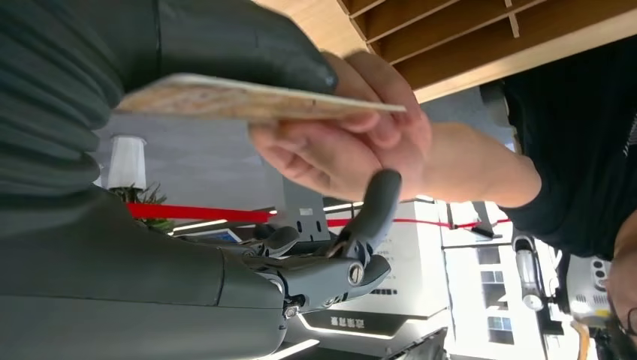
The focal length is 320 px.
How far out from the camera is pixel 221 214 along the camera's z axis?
144.9cm

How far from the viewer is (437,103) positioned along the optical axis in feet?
8.450

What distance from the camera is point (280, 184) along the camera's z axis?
1413 millimetres

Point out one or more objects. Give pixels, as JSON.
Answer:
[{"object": "card", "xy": [255, 100]}]

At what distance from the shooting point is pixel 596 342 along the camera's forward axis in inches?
58.05
